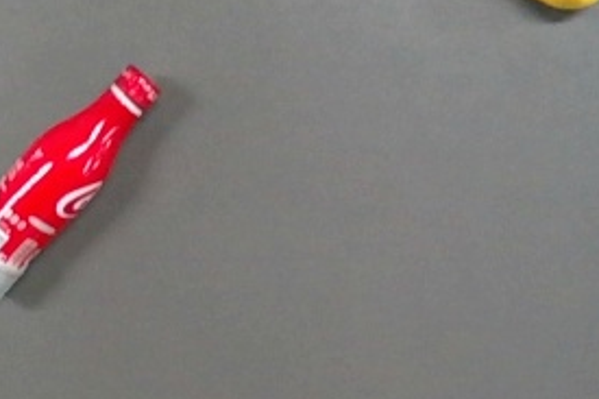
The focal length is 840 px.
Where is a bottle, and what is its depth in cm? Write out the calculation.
Position in the image: (53, 182)
Edge pixels: (20, 157), (80, 211)
Apparent span = √((80 - 20)² + (211 - 157)²) = 81 px
Physical span ≈ 5.3 cm
Distance from the camera = focal length · physical span / apparent span = 840 · 5.3 / 81 = 55.0 cm
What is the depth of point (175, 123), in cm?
58.3
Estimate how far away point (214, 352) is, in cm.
60.1
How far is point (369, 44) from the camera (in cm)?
56.9
